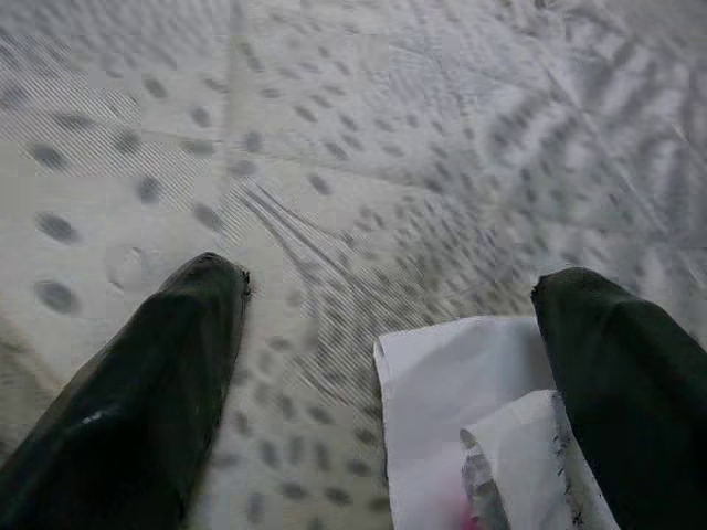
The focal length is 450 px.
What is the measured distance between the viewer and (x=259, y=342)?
9.4cm

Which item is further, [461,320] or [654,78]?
[654,78]

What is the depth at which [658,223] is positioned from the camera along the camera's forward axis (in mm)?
208

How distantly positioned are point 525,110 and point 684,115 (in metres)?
0.208

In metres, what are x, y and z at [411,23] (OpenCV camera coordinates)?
(0.031, -0.127, 0.238)

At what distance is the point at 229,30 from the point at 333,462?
15.1cm

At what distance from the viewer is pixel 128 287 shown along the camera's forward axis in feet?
0.299

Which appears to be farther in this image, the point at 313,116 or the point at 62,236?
the point at 313,116

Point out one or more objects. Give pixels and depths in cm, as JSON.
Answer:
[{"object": "white crumpled paper scrap", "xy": [476, 431], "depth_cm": 8.9}]

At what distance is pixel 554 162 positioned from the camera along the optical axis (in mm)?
203

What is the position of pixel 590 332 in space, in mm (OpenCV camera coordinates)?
(41, 12, 77)

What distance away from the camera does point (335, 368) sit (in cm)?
9.7

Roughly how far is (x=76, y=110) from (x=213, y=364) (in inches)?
3.13

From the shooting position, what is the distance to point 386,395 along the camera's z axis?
9.6cm

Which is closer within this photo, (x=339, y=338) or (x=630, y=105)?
(x=339, y=338)

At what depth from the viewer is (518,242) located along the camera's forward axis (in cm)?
15.4

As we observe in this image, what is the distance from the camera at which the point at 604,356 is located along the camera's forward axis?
7.3 cm

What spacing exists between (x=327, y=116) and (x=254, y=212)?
0.184 feet
